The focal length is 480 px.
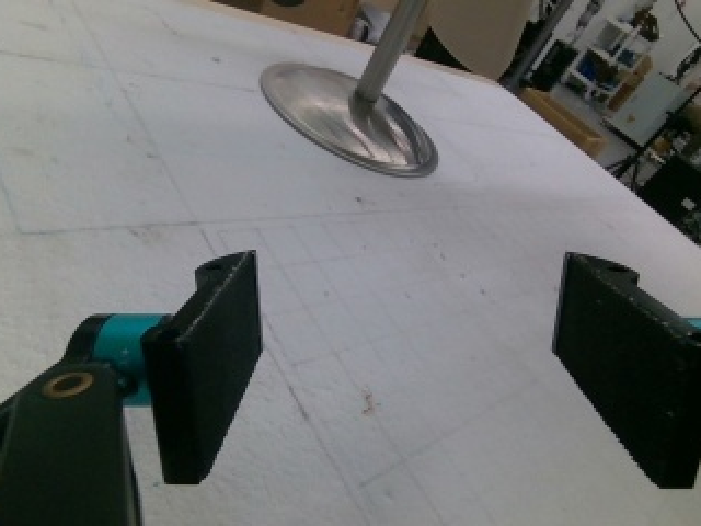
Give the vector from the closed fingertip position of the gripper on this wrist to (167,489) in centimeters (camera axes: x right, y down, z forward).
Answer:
(-6.1, 5.3, 1.2)

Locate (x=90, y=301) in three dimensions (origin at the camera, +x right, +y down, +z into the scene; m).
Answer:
(-0.086, 0.013, 0.159)

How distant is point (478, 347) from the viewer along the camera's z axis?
232 mm

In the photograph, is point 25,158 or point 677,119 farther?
point 677,119

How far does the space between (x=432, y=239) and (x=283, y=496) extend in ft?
0.607

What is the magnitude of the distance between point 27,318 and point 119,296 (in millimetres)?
27

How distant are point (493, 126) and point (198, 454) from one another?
0.557 m

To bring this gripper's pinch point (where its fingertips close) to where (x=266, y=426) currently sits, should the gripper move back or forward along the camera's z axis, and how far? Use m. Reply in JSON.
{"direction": "forward", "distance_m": 0.042}

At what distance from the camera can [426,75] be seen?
0.588 metres

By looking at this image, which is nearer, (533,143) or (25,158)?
(25,158)

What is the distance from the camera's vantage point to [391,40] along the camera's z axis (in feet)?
1.084

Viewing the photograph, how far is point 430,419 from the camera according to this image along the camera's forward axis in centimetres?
18.6

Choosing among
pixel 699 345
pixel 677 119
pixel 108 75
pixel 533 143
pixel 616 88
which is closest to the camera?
pixel 699 345

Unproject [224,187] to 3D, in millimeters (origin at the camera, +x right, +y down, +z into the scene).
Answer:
(-62, -38, 237)

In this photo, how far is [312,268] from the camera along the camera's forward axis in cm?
22.1

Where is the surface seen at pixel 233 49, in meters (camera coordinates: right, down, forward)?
(-0.091, -0.167, 0.371)

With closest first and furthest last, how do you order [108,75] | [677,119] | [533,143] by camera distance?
1. [108,75]
2. [533,143]
3. [677,119]

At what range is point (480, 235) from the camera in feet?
1.067

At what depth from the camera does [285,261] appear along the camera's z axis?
216 millimetres

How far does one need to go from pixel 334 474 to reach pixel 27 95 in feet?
0.713

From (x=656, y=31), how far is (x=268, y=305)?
4581mm

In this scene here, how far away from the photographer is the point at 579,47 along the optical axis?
12.698 ft

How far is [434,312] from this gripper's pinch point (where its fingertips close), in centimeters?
13.0

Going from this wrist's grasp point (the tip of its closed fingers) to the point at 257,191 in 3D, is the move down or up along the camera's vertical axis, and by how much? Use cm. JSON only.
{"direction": "up", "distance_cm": 4.3}

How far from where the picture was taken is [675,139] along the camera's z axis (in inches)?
132.03

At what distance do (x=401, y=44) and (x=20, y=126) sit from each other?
23.9cm

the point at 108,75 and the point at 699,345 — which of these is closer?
the point at 699,345
